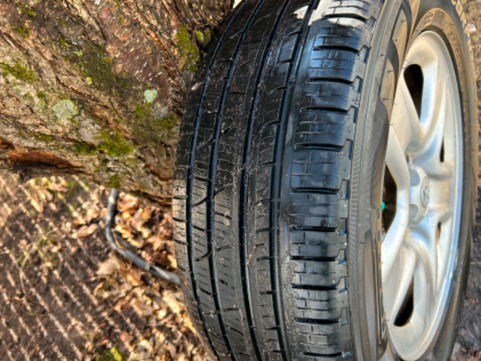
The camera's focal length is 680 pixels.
The black wire appears at a camera distance of 1205 mm.
Of the surface at [113, 49] and the center cap, the one in front from the camera's view is the surface at [113, 49].
Relative to the camera, the surface at [252, 279] sits at a depth of 746 mm.
In camera coordinates, the surface at [451, 128] has a depth of 1017 mm.
The surface at [420, 188] sits 949 mm from the camera.
The center cap at [418, 194] and the black wire at [128, 253] sit about 529 mm from each other.
Taking depth into account, the surface at [252, 279] and the surface at [420, 188] are 328 mm apart.
